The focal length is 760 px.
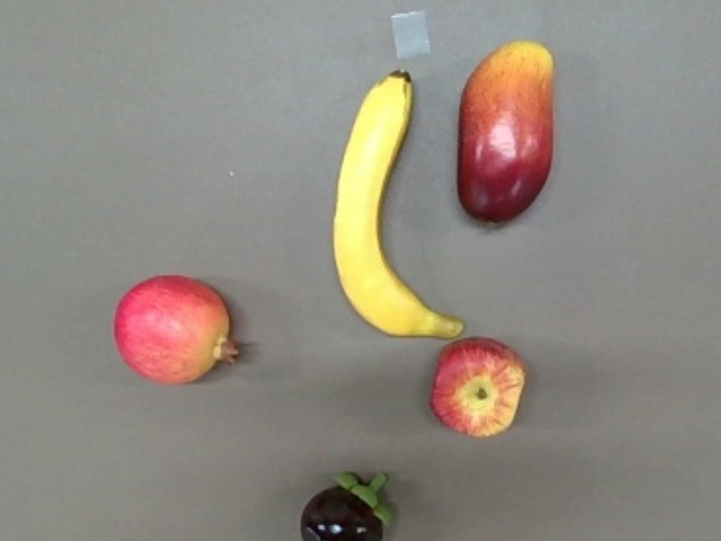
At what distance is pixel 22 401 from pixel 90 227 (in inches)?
5.95

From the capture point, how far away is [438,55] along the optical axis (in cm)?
54.5

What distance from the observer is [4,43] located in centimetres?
57.7

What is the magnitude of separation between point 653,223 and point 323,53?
267 millimetres

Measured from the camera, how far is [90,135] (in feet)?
1.894

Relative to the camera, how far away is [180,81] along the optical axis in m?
0.566

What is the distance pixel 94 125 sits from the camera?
576 mm

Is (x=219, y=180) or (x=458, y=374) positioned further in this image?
(x=219, y=180)

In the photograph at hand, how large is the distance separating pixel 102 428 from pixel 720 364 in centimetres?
47.9

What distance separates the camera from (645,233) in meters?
0.542

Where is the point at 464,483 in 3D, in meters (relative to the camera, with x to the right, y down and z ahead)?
(0.081, 0.166, 0.576)

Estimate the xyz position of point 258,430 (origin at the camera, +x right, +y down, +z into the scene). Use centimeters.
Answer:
(-7.8, 12.5, 58.9)

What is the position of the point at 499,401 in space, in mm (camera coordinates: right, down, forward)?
(93, 88, 499)

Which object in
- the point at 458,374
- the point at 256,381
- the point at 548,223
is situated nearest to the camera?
the point at 458,374

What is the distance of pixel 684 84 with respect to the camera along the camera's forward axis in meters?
0.529

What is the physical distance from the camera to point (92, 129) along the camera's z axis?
577mm

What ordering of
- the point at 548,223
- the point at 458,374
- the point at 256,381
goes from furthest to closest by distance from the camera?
the point at 256,381 > the point at 548,223 > the point at 458,374

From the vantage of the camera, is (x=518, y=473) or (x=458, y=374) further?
(x=518, y=473)

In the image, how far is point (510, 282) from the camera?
1.825 ft

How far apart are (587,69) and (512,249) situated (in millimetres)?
136

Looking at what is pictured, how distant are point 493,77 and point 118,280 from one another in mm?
314

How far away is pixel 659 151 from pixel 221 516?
435mm

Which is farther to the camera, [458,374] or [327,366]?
[327,366]
